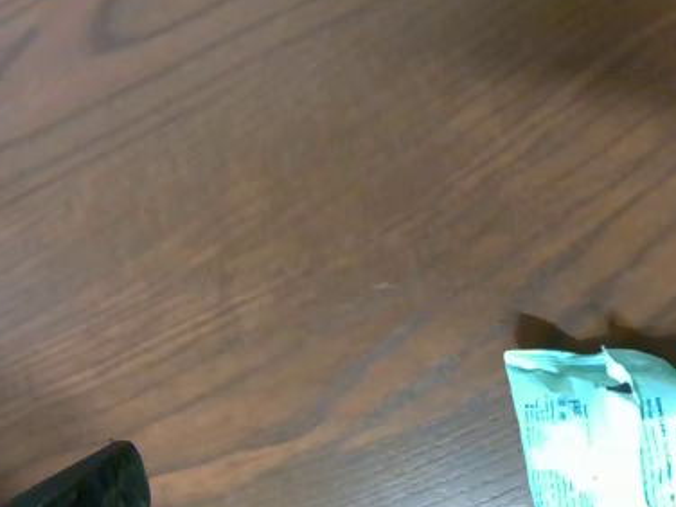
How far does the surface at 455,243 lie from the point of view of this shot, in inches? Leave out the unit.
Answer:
10.2
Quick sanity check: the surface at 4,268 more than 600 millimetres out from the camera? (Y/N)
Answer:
N
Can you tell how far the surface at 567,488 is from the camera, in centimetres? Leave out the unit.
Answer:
21.1
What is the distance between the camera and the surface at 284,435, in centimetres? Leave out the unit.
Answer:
28.8
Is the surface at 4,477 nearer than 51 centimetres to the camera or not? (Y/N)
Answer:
Y
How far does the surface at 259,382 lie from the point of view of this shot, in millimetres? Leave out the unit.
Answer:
295
